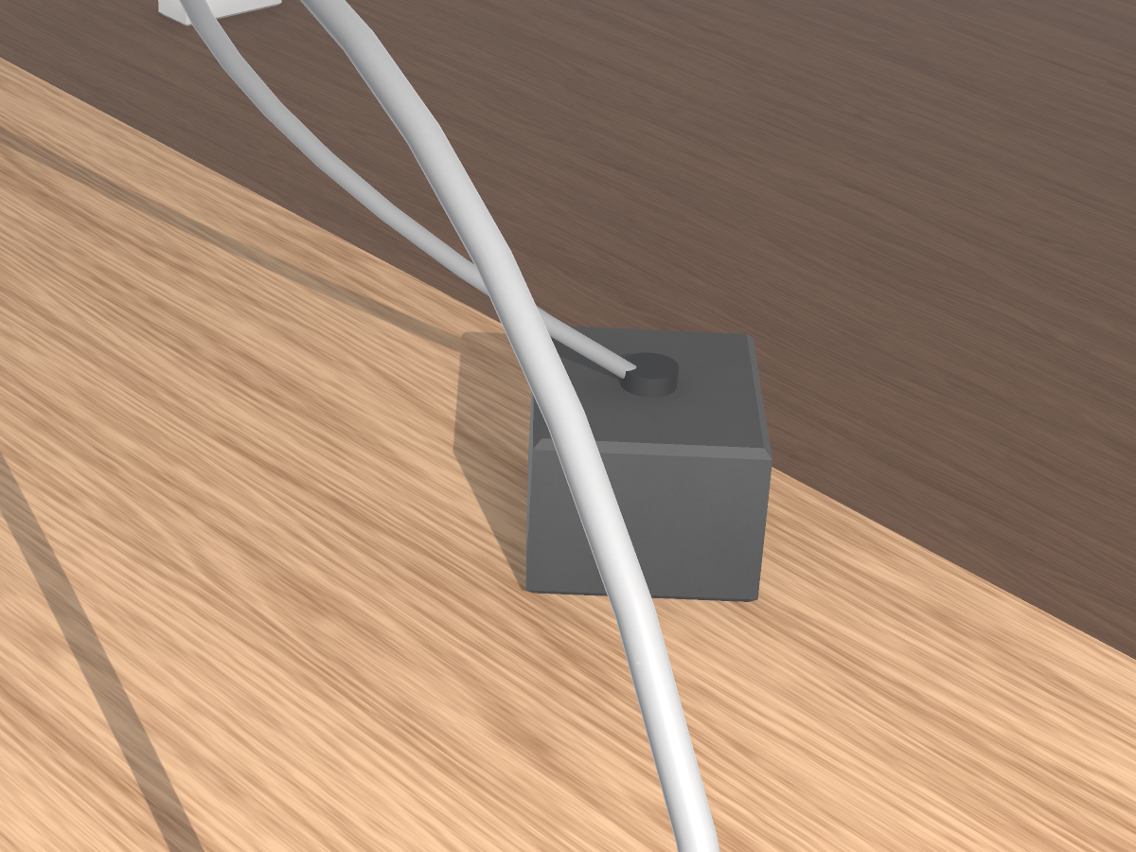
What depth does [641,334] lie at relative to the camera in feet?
2.047

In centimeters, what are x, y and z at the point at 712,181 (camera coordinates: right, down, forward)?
(16.3, -27.7, 277.7)

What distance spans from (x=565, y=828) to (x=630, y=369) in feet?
0.422

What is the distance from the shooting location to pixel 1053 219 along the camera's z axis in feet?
8.963

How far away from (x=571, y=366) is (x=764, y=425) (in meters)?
0.052

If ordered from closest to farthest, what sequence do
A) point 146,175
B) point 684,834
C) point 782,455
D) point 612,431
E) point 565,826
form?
1. point 684,834
2. point 565,826
3. point 612,431
4. point 146,175
5. point 782,455

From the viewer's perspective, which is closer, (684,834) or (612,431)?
(684,834)

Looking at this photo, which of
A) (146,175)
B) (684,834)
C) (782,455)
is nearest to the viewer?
(684,834)

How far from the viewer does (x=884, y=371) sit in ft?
7.801

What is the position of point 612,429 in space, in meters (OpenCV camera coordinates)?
(0.011, 0.001, 0.579)

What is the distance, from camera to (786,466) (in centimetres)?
220.1

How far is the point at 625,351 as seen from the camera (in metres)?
0.615

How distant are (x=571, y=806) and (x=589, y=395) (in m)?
0.115

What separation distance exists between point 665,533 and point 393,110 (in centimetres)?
29.6

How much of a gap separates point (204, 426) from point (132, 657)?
11.1 cm

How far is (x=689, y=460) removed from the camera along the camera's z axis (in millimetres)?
573

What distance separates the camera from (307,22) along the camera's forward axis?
10.427 feet

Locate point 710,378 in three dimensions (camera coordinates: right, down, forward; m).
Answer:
(0.035, -0.012, 0.604)

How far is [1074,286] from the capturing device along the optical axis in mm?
2576

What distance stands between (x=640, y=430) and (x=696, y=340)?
5.2 centimetres

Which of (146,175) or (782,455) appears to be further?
(782,455)

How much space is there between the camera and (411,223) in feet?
1.820

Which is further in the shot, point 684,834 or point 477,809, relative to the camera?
point 477,809
